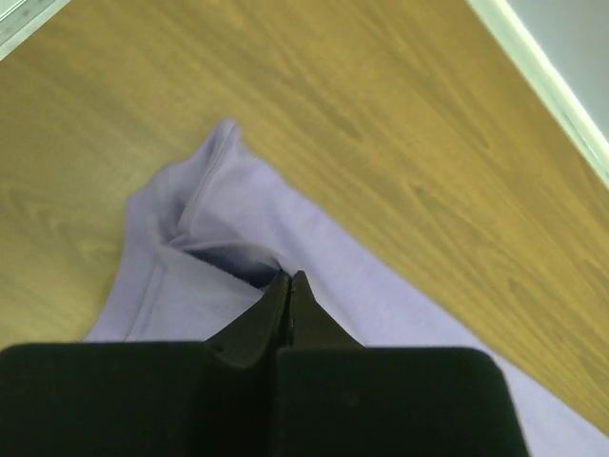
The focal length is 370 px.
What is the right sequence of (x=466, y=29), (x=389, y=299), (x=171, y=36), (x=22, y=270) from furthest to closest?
1. (x=466, y=29)
2. (x=389, y=299)
3. (x=171, y=36)
4. (x=22, y=270)

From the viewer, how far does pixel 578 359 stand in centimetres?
33.8

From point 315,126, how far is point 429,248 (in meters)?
0.125

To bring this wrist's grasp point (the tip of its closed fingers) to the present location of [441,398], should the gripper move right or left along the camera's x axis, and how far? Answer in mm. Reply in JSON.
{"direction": "right", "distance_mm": 17}

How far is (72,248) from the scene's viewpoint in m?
0.206

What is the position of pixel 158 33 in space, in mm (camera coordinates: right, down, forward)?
(-88, -118, 219)

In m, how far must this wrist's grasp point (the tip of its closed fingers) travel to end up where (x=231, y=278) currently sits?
0.085

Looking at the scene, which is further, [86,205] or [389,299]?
[389,299]

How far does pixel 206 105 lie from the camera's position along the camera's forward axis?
0.229m

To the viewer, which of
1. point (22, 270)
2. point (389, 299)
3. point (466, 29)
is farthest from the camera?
point (466, 29)

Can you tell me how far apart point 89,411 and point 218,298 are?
7.88 inches

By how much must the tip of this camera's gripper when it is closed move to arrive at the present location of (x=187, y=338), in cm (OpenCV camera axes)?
(-6.5, 4.4, 7.2)

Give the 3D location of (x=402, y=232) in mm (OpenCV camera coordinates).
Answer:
(71, 0, 275)

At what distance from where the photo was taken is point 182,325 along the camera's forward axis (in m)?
0.220

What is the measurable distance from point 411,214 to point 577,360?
0.222 m

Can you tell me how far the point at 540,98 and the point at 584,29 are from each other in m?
0.055

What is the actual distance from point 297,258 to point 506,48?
251 millimetres

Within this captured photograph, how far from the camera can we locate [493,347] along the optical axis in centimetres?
30.5

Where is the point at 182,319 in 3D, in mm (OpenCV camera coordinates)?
(-74, 51, 220)

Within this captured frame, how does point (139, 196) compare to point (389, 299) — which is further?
point (389, 299)

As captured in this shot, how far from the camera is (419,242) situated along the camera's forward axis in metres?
0.280

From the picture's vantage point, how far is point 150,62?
8.57 inches

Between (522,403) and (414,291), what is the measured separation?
0.154 metres

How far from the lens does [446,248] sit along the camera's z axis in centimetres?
28.8

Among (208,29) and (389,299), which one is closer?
(208,29)

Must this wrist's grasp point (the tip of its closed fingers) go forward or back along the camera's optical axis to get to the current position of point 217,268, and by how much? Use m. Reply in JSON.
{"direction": "forward", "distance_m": 0.073}

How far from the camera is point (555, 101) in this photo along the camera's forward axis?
0.326m
